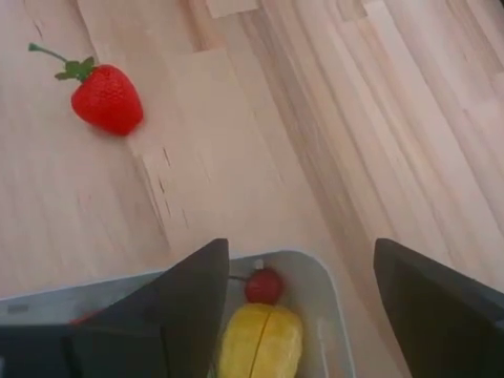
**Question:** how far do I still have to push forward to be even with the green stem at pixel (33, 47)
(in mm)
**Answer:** The green stem at pixel (33, 47) is 163mm ahead.

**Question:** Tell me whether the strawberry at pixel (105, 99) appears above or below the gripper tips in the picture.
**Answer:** The strawberry at pixel (105, 99) appears above the gripper tips in the picture.

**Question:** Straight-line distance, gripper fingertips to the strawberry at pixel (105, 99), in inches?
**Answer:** 7.0in, roughly.

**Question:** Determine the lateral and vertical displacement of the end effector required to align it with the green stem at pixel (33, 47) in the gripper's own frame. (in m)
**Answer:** You'd move 0.182m to the left and 0.066m up.

